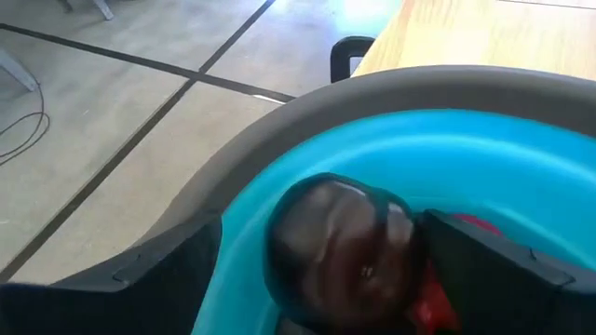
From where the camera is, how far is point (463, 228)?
8.7 centimetres

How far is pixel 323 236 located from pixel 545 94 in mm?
88

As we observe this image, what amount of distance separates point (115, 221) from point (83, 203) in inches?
9.29

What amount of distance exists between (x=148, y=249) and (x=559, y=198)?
0.446ft

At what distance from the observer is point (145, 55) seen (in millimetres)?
2099

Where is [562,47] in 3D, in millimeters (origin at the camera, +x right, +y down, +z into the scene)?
(196, -92, 223)

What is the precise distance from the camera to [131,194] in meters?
1.412

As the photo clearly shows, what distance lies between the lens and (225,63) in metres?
1.909

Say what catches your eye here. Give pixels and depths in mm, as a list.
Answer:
- red fruit [433, 305]: 100 mm
- dark fruit [340, 247]: 96 mm
- bowl [521, 167]: 112 mm

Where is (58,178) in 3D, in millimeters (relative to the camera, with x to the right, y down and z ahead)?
(-1249, 38, 1541)

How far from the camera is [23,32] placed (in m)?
2.618

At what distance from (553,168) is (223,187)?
117 millimetres

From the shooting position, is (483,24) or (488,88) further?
(483,24)

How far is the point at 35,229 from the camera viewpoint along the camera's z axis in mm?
1373

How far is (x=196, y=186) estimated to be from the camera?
0.098 metres

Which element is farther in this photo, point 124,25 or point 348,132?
point 124,25

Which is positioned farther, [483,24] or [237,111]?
[237,111]

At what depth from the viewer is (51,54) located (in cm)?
230.5
